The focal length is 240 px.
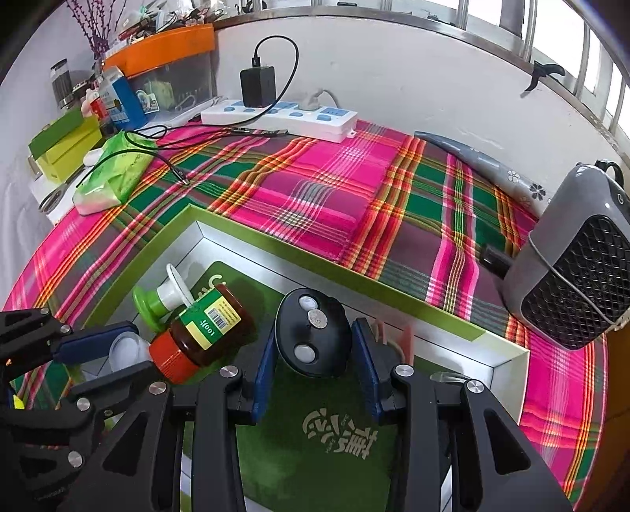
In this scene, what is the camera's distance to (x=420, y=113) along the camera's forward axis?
1.205 ft

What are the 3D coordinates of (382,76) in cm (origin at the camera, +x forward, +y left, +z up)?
(34.3, -13.0, 35.4)

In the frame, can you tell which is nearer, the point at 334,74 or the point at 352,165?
the point at 352,165

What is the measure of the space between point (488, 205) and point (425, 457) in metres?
0.278

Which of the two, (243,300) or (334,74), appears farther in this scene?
(334,74)

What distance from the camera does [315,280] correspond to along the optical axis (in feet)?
0.462

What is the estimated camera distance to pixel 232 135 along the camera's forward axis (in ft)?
0.981

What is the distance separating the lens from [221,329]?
0.107 m

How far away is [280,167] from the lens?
0.783 feet

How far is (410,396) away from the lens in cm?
6.3

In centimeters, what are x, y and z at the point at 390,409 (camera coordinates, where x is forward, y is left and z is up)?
(6.4, -2.4, -4.6)

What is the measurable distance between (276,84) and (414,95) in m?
0.295

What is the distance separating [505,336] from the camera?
130 mm

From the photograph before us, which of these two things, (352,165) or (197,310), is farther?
(352,165)

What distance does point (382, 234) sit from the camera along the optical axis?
0.594 ft

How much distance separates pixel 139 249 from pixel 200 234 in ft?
0.211

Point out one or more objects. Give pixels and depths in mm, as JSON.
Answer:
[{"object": "white power strip", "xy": [280, 114], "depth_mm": 284}, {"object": "green tissue pack", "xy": [114, 173], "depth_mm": 196}, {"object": "red cap", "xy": [175, 357], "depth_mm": 98}, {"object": "green-rimmed box", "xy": [394, 299], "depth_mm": 119}, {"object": "black oval key fob", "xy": [311, 339], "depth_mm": 106}]

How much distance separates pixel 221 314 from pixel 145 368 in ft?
0.162
